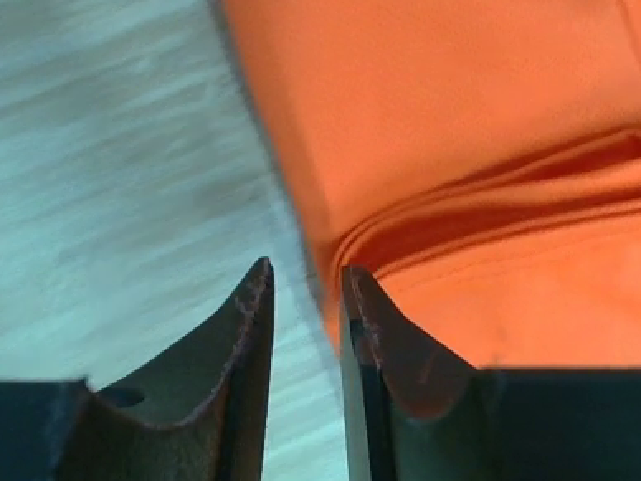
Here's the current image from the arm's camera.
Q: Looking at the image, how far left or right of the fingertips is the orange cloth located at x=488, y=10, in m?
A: right 0.046 m
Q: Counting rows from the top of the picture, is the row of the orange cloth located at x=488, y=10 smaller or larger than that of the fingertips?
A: smaller
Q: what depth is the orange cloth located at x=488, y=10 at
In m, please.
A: around 0.166 m
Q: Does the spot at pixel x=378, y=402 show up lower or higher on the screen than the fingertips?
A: lower
